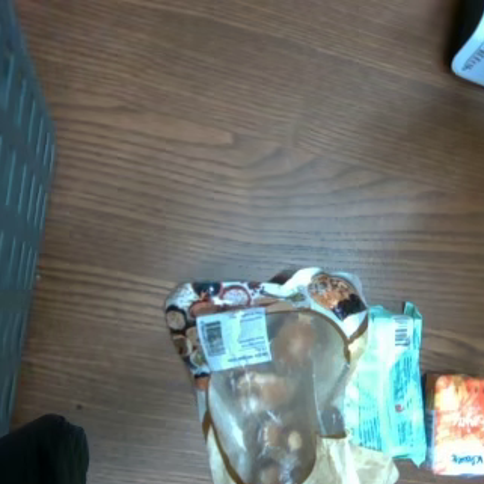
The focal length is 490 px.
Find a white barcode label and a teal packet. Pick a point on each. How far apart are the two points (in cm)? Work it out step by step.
White barcode label: at (231, 332), depth ≈ 34.1 cm
Teal packet: at (382, 397), depth ≈ 37.4 cm
Gap across the image ≈ 12.2 cm
Depth gap = 37.4 - 34.1 = 3.3 cm
Total distance = sqrt(gap across the image^2 + depth gap^2) = sqrt(12.2^2 + 3.3^2) = 12.6 cm
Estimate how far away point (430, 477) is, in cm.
40.4
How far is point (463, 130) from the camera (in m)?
0.43
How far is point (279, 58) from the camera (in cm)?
39.7
